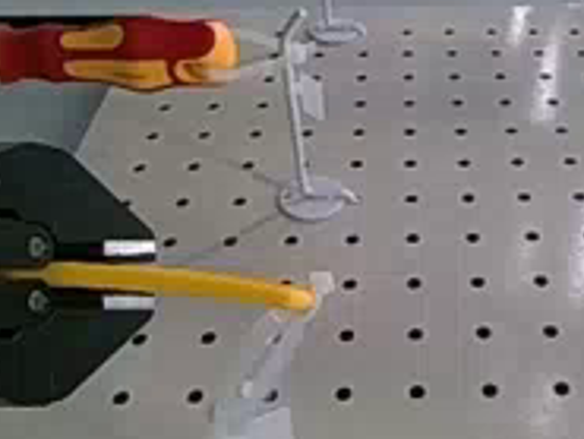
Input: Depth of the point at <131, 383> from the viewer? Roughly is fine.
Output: The point at <131, 383> sits about 28 cm away.
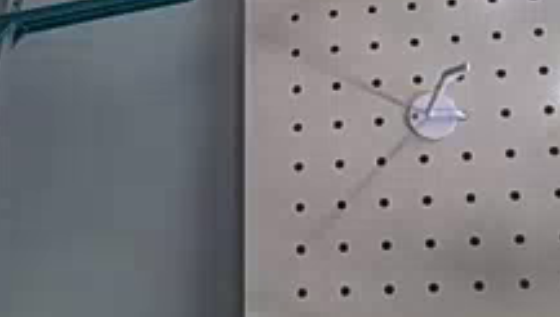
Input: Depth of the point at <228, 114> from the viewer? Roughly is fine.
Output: The point at <228, 114> sits about 45 cm away.
